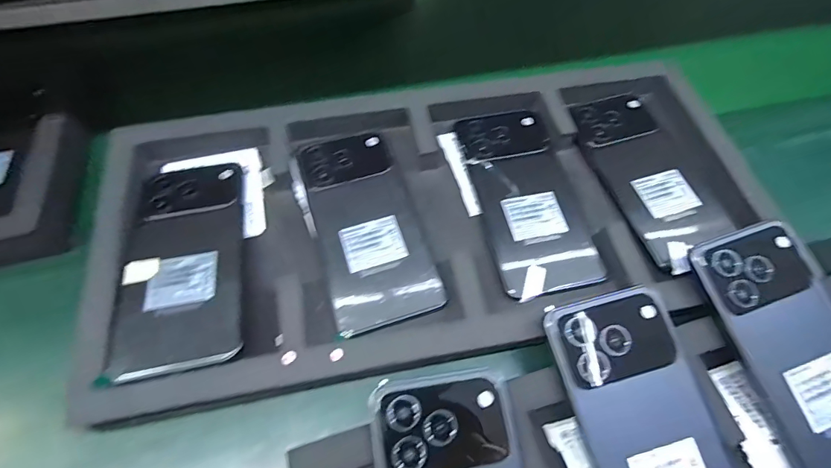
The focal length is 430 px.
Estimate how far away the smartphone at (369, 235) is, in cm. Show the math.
Edge pixels: (336, 138), (396, 322)
Real size parallel to the image plane ≈ 14.3 cm
Size in the image = √((396 − 336)² + (322 − 138)²) = 194 px
Depth = focal length × real size ÷ size in the image = 430 × 14.3 ÷ 194 = 31.7 cm
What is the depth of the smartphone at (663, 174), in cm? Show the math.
Edge pixels: (579, 103), (688, 271)
Real size parallel to the image plane ≈ 16.1 cm
Size in the image = √((688 − 579)² + (271 − 103)²) = 200 px
Depth = focal length × real size ÷ size in the image = 430 × 16.1 ÷ 200 = 34.6 cm
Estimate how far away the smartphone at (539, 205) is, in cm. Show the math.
Edge pixels: (500, 113), (559, 291)
Real size parallel to the image plane ≈ 14.4 cm
Size in the image = √((559 − 500)² + (291 − 113)²) = 188 px
Depth = focal length × real size ÷ size in the image = 430 × 14.4 ÷ 188 = 32.9 cm
